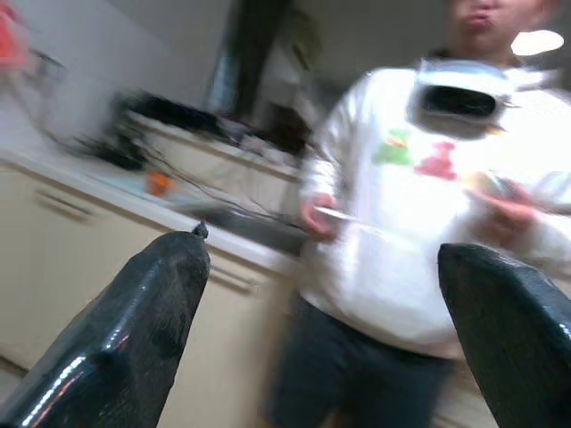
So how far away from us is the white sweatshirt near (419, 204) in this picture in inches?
Somewhere near 27 inches.
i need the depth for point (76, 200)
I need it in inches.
It's 45 inches away.
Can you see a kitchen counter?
Yes
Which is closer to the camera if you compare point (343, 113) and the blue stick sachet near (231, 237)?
I can't find the blue stick sachet in this picture.
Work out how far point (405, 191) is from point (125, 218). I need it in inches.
Just about 33 inches.
